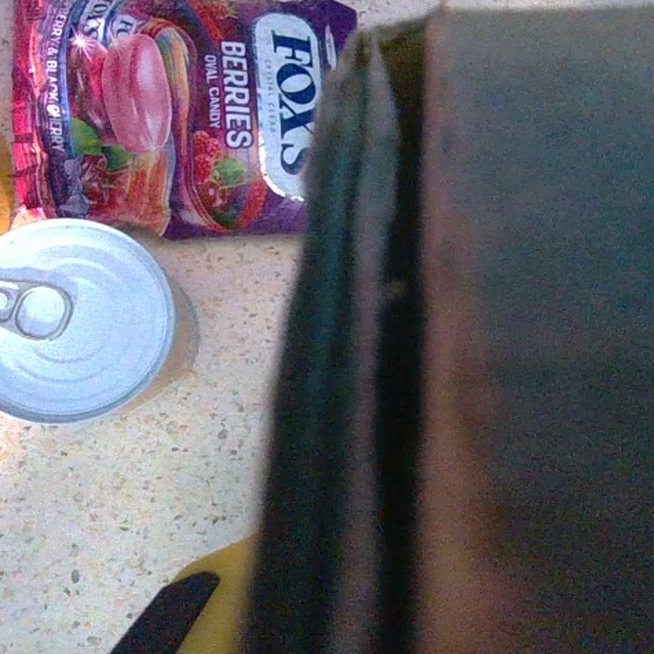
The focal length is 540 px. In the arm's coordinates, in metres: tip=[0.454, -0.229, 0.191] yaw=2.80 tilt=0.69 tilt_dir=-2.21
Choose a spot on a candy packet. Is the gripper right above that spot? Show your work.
Candy packet: pixel (175, 110)
Where the gripper would land: (320, 456)
Error right in the image ≈ -0.072 m
Error up in the image ≈ 0.155 m
Image right, in the arm's axes = (cos(yaw), sin(yaw)) = (cos(2.80), sin(2.80)) = (-0.942, 0.335)
Image up, in the arm's axes = (-sin(yaw), cos(yaw)) = (-0.335, -0.942)
Move = error right · image right + error up · image up = -0.072 · (-0.942, 0.335) + 0.155 · (-0.335, -0.942) = (0.016, -0.170) m
New position = tip + move = (0.454, -0.229) + (0.016, -0.170) = (0.470, -0.399) m
Length of the move = √(0.016² + (-0.170)²) = 0.171 m
Lined up (within 0.02 m)? 0.171 ≥ 0.02, so no
